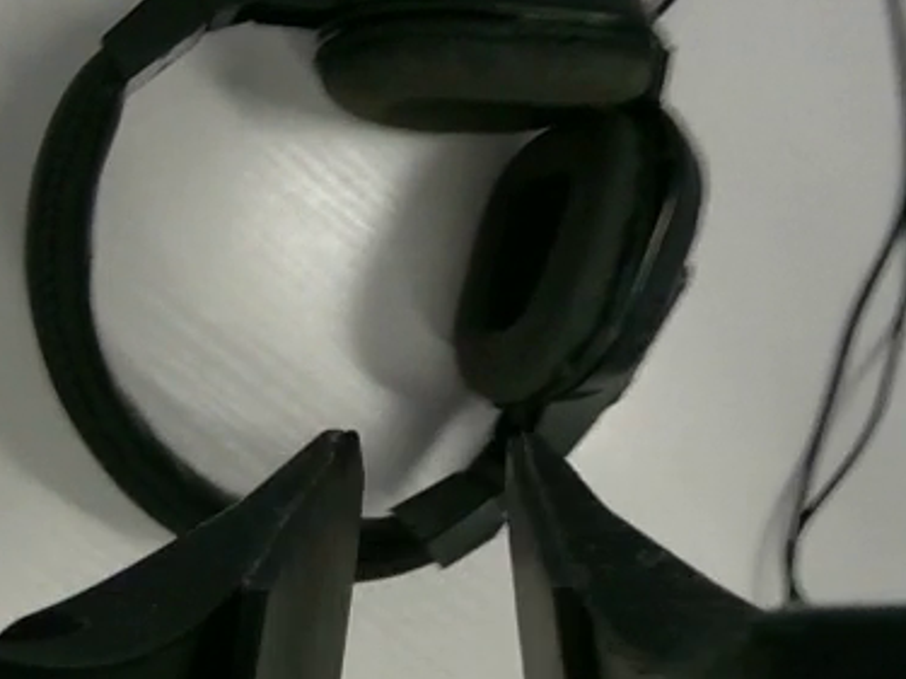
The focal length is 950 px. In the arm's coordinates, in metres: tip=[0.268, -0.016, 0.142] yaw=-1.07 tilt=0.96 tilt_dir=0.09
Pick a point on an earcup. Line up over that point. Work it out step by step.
Earcup: at (416, 71)
Spot straight below the gripper: (213, 392)
Gap right in the image ≈ 0.034 m
Gap up in the image ≈ 0.078 m
Image right, in the arm's axes = (cos(yaw), sin(yaw)) = (cos(-1.07), sin(-1.07)) = (0.480, -0.877)
Image up, in the arm's axes = (-sin(yaw), cos(yaw)) = (0.877, 0.480)
Move = gap right * image right + gap up * image up = 0.034 * (0.480, -0.877) + 0.078 * (0.877, 0.480) = (0.085, 0.008) m
Target = tip + move = (0.268, -0.016) + (0.085, 0.008) = (0.353, -0.008) m
Length of the move = sqrt(0.085^2 + 0.008^2) = 0.085 m
Lined up before the move (within 0.02 m)? 0.085 >= 0.02, so no
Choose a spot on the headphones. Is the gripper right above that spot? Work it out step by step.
Headphones: at (453, 22)
Spot straight below the gripper: (213, 392)
Gap right in the image ≈ 0.040 m
Gap up in the image ≈ 0.089 m
Image right, in the arm's axes = (cos(yaw), sin(yaw)) = (cos(-1.07), sin(-1.07)) = (0.480, -0.877)
Image up, in the arm's axes = (-sin(yaw), cos(yaw)) = (0.877, 0.480)
Move = gap right * image right + gap up * image up = 0.040 * (0.480, -0.877) + 0.089 * (0.877, 0.480) = (0.097, 0.008) m
Target = tip + move = (0.268, -0.016) + (0.097, 0.008) = (0.365, -0.008) m
Length of the move = sqrt(0.097^2 + 0.008^2) = 0.097 m
Lined up (within 0.02 m)? 0.097 >= 0.02, so no
